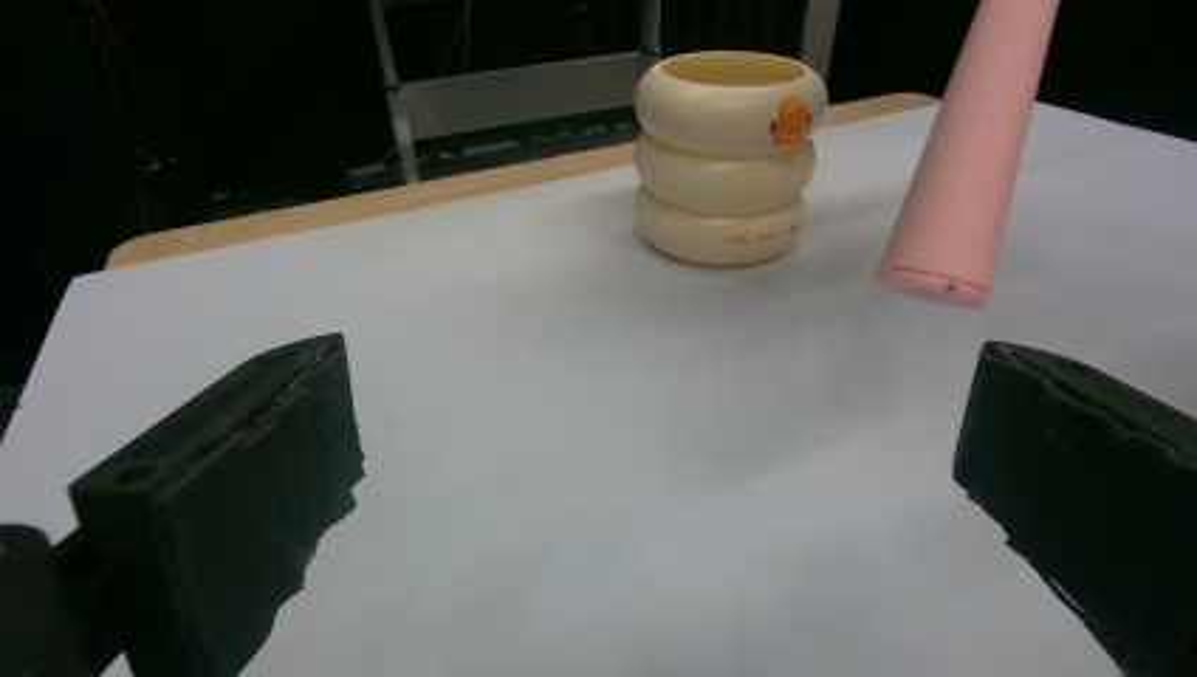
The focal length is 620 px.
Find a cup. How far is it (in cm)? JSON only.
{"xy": [729, 105], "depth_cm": 30.1}
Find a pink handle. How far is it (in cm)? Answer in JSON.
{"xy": [944, 241], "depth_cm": 16.9}
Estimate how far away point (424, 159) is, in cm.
194.9
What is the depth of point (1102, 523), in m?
0.068
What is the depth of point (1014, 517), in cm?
7.9
